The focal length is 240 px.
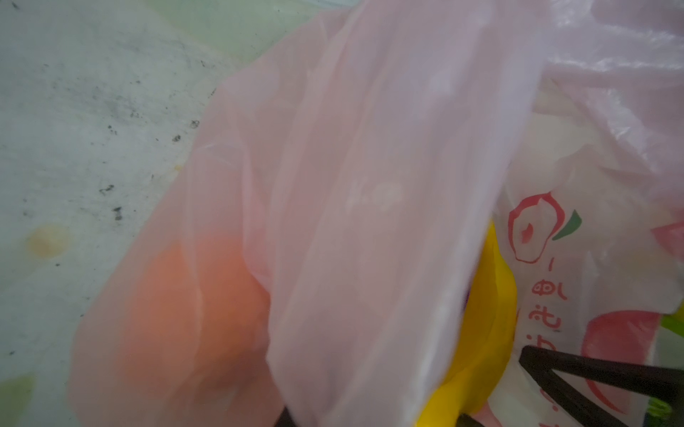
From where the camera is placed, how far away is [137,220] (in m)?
0.108

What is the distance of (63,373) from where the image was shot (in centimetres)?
9.1

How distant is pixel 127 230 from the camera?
0.106 meters

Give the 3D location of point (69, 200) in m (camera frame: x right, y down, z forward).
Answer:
(-0.110, -0.002, 0.100)

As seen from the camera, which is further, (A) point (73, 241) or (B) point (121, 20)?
(B) point (121, 20)

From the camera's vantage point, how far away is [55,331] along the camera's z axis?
9.2 cm

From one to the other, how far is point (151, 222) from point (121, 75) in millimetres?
69

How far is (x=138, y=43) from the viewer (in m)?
0.121

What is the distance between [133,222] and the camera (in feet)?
0.352

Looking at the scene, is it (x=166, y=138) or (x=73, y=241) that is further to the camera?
(x=166, y=138)

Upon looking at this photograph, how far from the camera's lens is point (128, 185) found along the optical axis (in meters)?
0.109

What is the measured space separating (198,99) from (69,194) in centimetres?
6.8

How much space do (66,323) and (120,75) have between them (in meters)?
0.104

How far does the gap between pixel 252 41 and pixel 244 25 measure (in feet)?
0.035

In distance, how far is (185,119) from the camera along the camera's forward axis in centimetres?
12.4

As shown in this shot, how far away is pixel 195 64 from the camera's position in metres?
0.131

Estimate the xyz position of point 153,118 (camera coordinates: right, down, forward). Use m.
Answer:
(-0.089, -0.041, 0.118)

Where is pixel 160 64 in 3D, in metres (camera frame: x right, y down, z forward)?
(-0.090, -0.069, 0.123)

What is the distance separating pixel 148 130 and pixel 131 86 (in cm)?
2.2
